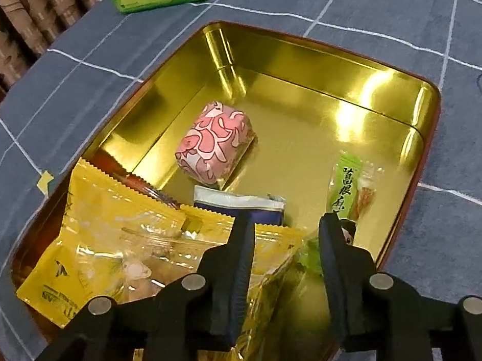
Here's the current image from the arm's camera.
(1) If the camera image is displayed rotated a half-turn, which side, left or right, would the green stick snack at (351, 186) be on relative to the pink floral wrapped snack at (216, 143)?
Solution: left
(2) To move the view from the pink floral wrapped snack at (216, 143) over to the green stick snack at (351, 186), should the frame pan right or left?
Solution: right
